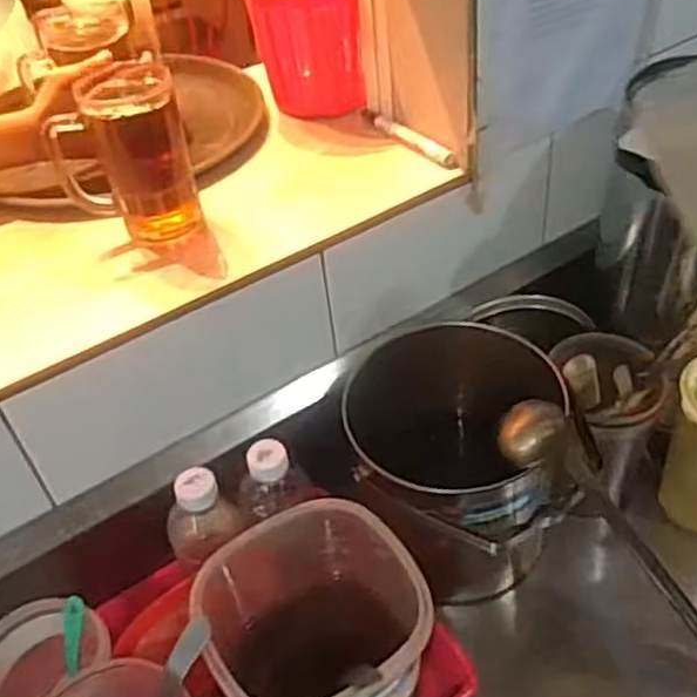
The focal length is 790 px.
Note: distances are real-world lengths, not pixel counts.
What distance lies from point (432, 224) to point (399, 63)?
0.168 metres

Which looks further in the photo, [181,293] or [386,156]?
[386,156]

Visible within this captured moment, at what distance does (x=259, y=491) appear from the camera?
670 millimetres

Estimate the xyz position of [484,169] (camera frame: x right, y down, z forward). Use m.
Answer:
(0.138, -0.182, 0.796)

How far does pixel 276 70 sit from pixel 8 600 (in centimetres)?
58.9

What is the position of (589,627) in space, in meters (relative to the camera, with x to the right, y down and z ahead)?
(0.293, 0.338, 0.938)

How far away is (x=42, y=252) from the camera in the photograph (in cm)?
83.8

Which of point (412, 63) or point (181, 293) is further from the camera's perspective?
point (412, 63)

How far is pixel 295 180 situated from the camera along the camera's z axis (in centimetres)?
81.1

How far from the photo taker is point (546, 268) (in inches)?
37.20

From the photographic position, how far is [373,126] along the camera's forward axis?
86.1 cm

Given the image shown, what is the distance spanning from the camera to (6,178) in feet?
2.708

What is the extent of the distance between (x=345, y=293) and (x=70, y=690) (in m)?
0.421

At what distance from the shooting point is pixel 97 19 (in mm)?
813

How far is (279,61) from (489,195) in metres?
0.269

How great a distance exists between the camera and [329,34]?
2.725 feet

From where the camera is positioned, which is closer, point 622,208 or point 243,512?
point 243,512

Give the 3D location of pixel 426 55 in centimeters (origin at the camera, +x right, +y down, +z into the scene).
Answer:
(7.6, -28.4, 76.4)

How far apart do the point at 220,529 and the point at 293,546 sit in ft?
0.209

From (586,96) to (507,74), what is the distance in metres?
0.131

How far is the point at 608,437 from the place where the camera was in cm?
78.6
